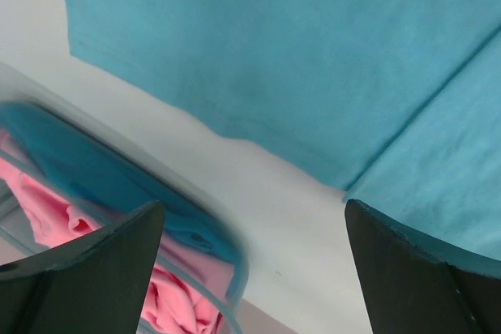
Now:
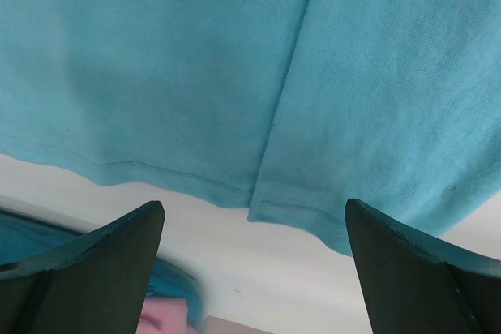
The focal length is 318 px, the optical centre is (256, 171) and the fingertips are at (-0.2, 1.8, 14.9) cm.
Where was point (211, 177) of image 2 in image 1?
[327, 152]
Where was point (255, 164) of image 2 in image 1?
[377, 151]
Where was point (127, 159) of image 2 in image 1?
[255, 118]
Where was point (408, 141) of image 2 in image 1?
out of view
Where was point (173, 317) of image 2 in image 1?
[218, 278]
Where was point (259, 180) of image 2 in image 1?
[372, 167]
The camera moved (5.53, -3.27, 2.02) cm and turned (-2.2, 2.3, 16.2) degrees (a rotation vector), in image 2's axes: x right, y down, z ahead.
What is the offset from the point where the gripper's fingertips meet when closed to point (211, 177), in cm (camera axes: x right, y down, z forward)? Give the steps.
In image 1: (327, 152)
Lens distortion: small
Corrected for the turn = (327, 152) rotated by (2.2, -2.3, -16.2) degrees = (304, 123)
Shift in x = 304 - 211 = 93 px
Pixels from centre = 304 - 256 = 48 px
Depth = (focal length · move right - pixels from centre · move ahead) / shift = (318 · 5.53 - 48 · 2.02) / 93 = (1758.54 - 96.96) / 93 = 1661.58 / 93 = 17.9 cm
Right of the camera = (x - centre x) · depth / focal length = (211 - 256) · 17.9 / 318 = -2.5 cm
Down from the camera = (y - centre y) · depth / focal length = (177 - 171) · 17.9 / 318 = 0.3 cm
Offset = (right, down, depth) - fingertips = (-2.5, 0.3, 17.9) - (-0.2, 1.8, 14.9) = (-2.3, -1.5, 3.0) cm
If I closed now, would that point be between the fingertips? no
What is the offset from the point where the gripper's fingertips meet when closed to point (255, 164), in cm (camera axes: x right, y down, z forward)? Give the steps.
In image 1: (377, 151)
Lens distortion: small
Corrected for the turn = (377, 151) rotated by (2.2, -2.3, -16.2) degrees = (351, 108)
Shift in x = 351 - 255 = 96 px
Pixels from centre = 351 - 256 = 95 px
Depth = (focal length · move right - pixels from centre · move ahead) / shift = (318 · 5.53 - 95 · 2.02) / 96 = (1758.54 - 191.9) / 96 = 1566.64 / 96 = 16.3 cm
Right of the camera = (x - centre x) · depth / focal length = (255 - 256) · 16.3 / 318 = -0.1 cm
Down from the camera = (y - centre y) · depth / focal length = (164 - 171) · 16.3 / 318 = -0.4 cm
Offset = (right, down, depth) - fingertips = (-0.1, -0.4, 16.3) - (-0.2, 1.8, 14.9) = (0.1, -2.2, 1.4) cm
If I closed now, would that point be between the fingertips? no
